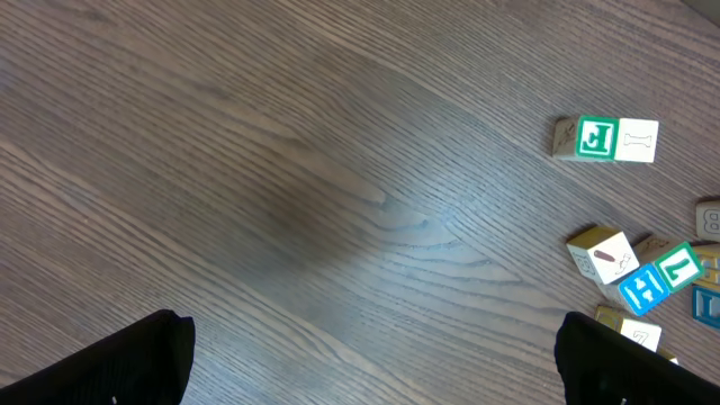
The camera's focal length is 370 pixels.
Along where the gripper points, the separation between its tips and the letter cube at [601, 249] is 6 inches.
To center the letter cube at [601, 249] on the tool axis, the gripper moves 7 inches to the right and 3 inches down.
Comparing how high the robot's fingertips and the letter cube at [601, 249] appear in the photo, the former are lower.
